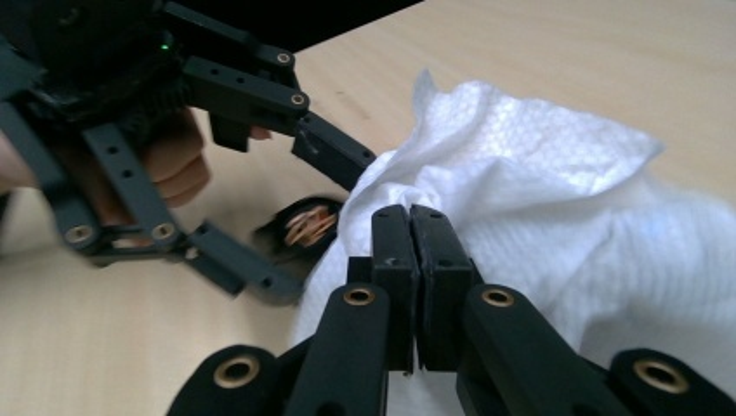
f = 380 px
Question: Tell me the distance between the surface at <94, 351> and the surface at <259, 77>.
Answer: 16.8 cm

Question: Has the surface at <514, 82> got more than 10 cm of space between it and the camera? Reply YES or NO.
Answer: YES

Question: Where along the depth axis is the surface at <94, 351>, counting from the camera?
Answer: 19.8 cm

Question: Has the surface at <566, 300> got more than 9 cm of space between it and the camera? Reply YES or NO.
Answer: YES

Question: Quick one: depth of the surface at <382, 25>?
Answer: 41.9 cm

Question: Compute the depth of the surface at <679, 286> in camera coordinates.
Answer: 11.2 cm

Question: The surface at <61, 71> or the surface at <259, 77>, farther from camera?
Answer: the surface at <259, 77>

